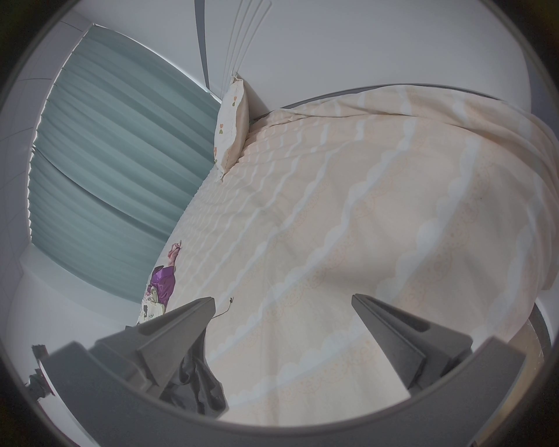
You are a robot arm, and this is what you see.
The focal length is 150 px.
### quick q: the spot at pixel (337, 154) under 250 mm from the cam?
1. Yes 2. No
1

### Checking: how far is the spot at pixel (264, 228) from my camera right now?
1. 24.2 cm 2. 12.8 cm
1

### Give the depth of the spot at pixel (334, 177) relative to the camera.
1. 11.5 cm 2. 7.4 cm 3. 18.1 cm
3

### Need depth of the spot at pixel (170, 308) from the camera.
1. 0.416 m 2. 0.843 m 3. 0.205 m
1

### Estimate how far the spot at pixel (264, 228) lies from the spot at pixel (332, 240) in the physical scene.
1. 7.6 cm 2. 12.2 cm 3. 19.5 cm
2

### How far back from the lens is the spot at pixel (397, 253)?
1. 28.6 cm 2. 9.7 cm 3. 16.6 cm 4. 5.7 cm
2

